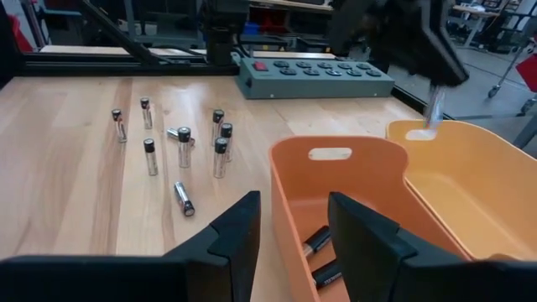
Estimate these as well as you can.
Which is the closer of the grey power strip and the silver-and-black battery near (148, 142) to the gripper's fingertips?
silver-and-black battery
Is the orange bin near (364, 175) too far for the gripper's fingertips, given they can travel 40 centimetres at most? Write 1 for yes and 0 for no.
0
